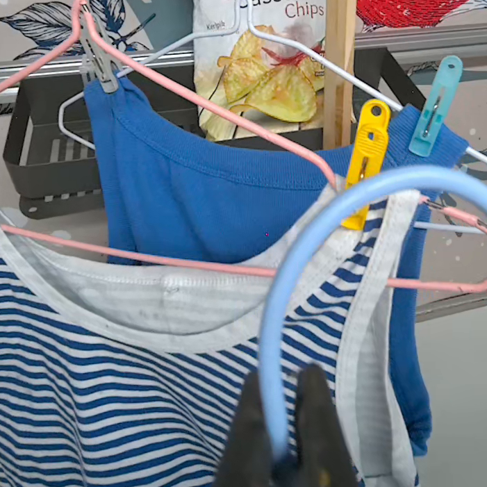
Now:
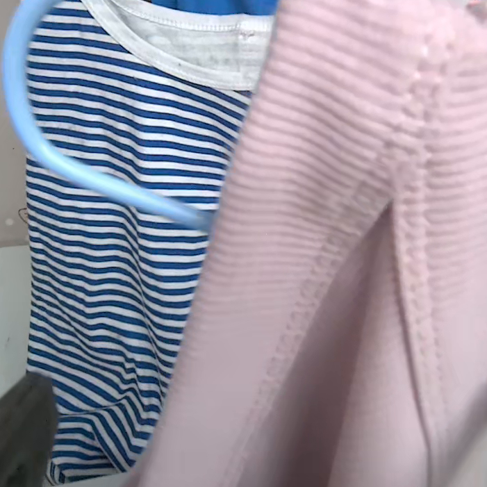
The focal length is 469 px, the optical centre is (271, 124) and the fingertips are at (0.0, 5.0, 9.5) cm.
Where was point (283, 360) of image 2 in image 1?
out of view
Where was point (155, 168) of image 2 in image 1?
[96, 428]
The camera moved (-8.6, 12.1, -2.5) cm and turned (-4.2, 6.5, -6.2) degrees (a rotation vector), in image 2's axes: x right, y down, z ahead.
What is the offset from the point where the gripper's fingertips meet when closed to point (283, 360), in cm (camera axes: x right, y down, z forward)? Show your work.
Same point in image 1: out of view, so can't triangulate
Estimated depth ≈ 8.6 cm
Right of the camera ≈ 0.2 cm
Down from the camera ≈ 4.0 cm
From the fingertips = (right, down, depth) - fingertips = (0.2, 4.0, 8.6) - (0.0, 5.0, 9.5) = (0.2, -1.0, -0.9) cm
Is that point where the fingertips would close? maybe
